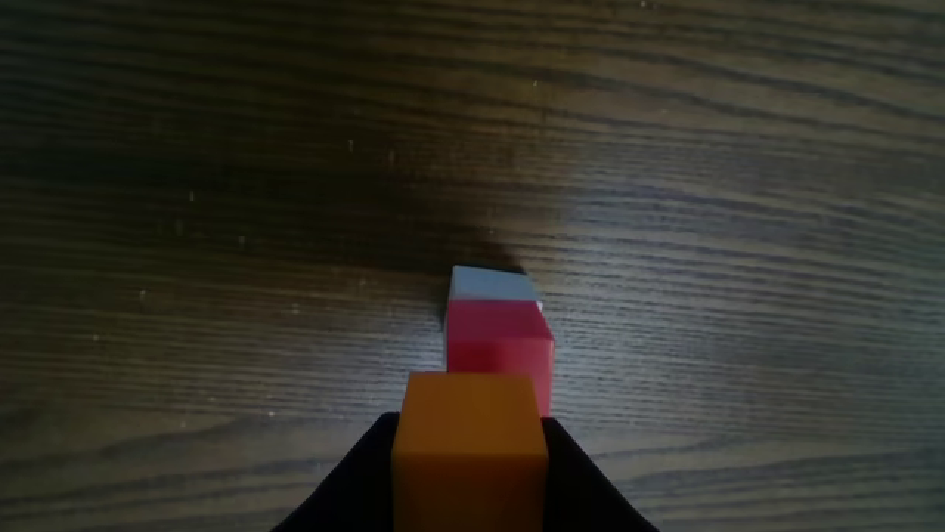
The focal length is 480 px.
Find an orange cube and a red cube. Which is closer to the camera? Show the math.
Orange cube: pixel (470, 451), depth: about 7.9 cm
Red cube: pixel (499, 340), depth: about 12.1 cm
Comparison: 7.9 < 12.1
Closer: orange cube
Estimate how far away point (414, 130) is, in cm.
15.0
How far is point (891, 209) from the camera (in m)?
0.16
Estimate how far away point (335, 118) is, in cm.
14.8
